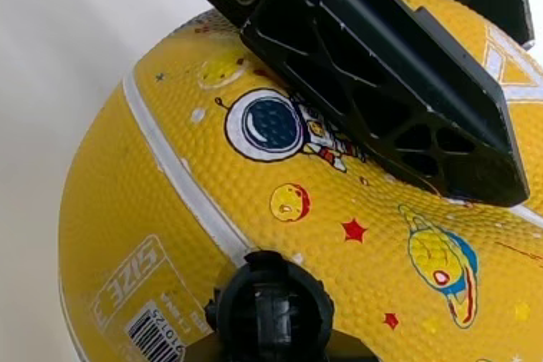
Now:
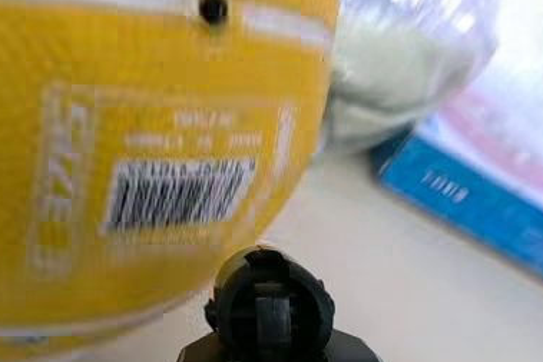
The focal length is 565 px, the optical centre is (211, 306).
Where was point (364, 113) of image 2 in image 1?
hidden
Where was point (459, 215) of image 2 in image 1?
out of view
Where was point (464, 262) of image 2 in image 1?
out of view
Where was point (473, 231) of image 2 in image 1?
out of view
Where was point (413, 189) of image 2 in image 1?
out of view
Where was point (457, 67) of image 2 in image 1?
out of view
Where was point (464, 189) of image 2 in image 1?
out of view
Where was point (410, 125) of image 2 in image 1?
out of view
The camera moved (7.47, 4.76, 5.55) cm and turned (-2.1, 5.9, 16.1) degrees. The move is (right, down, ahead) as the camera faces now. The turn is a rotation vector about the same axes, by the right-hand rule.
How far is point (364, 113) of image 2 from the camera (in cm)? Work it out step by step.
Match in image 1: hidden, so can't triangulate
Depth ≈ 35.3 cm
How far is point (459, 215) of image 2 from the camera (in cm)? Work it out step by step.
Match in image 1: out of view, so can't triangulate
Depth ≈ 39.2 cm
